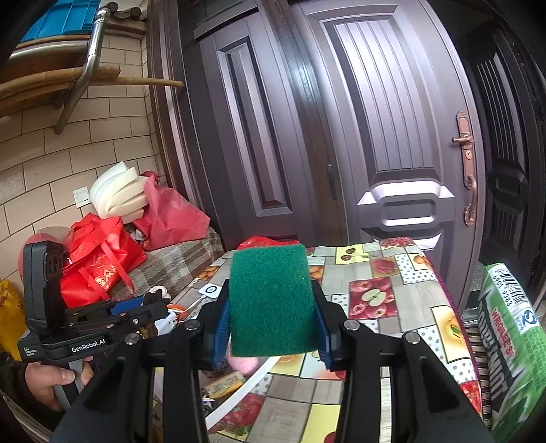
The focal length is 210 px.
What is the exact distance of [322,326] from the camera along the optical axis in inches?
2.99

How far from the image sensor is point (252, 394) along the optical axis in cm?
30.3

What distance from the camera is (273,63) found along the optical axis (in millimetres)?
784

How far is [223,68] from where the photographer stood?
89.1 cm

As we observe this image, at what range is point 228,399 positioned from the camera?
26.2cm

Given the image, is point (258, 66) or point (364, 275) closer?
point (364, 275)

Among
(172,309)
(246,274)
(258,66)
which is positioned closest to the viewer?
(246,274)

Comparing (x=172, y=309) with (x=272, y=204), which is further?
(x=272, y=204)

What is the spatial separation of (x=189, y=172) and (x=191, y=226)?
32.8cm

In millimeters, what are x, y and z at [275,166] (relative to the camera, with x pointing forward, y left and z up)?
(1013, -26, 319)

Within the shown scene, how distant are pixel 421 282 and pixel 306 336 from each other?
21.07 inches

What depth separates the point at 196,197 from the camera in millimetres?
1047

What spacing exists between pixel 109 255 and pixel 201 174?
1.991 feet

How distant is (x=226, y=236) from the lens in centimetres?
110.5

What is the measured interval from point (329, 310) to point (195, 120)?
1085mm

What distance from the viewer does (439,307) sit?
34.6 cm

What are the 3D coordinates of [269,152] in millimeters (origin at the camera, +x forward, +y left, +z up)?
(996, 6, 388)

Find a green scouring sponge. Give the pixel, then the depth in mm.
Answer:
(271, 300), 94 mm
